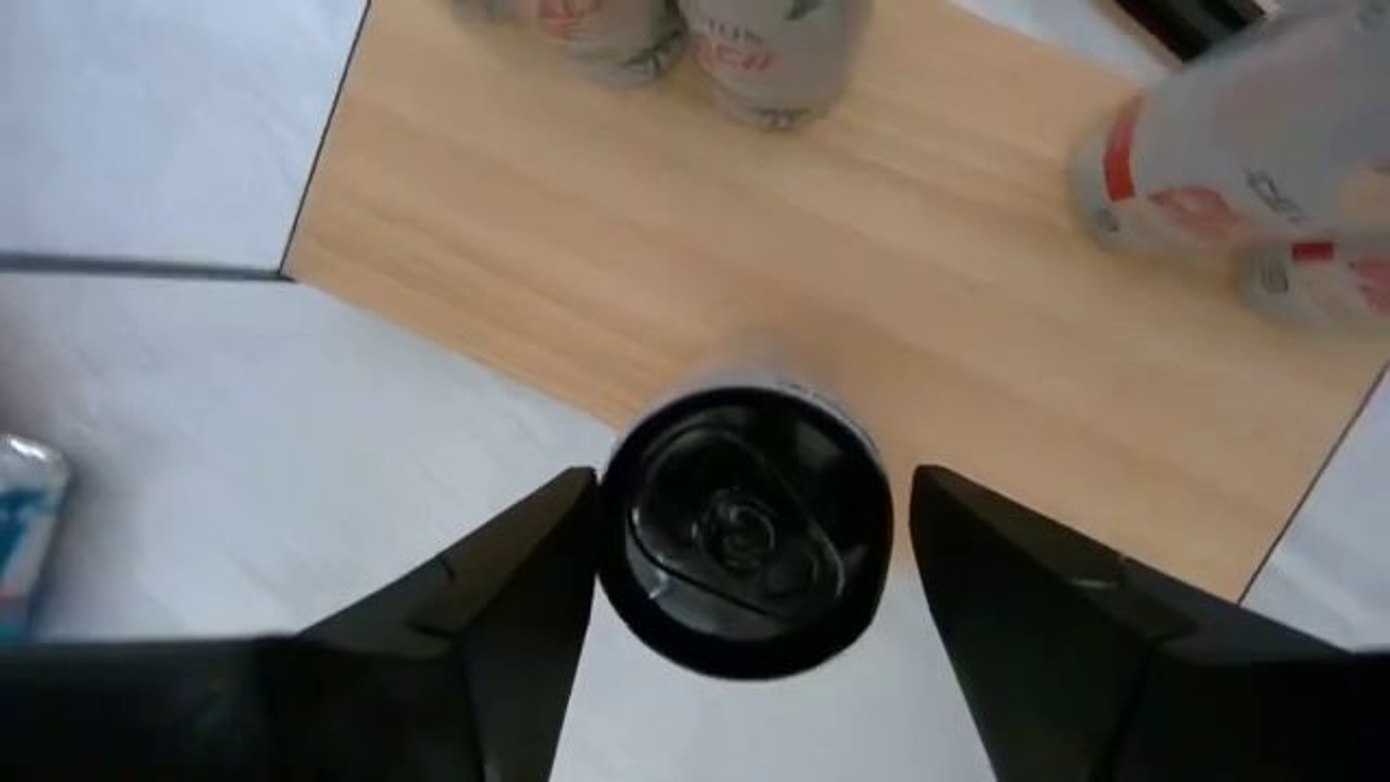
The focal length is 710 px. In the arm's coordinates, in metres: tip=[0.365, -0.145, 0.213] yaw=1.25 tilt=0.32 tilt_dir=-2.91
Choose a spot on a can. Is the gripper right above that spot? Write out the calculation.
Can: pixel (746, 500)
Going straight down, the gripper lands at: (766, 490)
Gap right in the image ≈ -0.003 m
Gap up in the image ≈ -0.002 m
Image right, in the arm's axes = (cos(yaw), sin(yaw)) = (cos(1.25), sin(1.25)) = (0.315, 0.949)
Image up, in the arm's axes = (-sin(yaw), cos(yaw)) = (-0.949, 0.315)
Move = gap right × image right + gap up × image up = -0.003 × (0.315, 0.949) + (-0.002) × (-0.949, 0.315) = (0.001, -0.003) m
Target = tip + move = (0.365, -0.145) + (0.001, -0.003) = (0.366, -0.148) m
Distance to move = √(0.001² + (-0.003)²) = 0.003 m
Lined up (within 0.02 m)? 0.003 < 0.02, so yes
